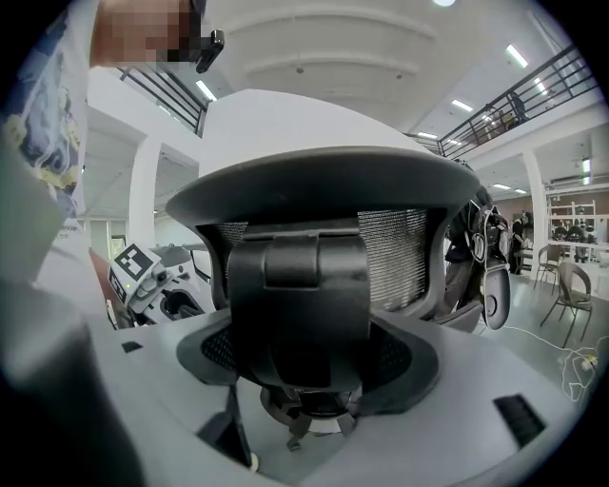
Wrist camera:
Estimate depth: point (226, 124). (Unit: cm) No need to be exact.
175
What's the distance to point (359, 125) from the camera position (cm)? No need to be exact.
165
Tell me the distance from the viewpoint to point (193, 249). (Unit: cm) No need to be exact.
123
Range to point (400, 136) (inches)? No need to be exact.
65
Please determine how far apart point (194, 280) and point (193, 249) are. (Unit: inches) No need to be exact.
16
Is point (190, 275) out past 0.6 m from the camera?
yes
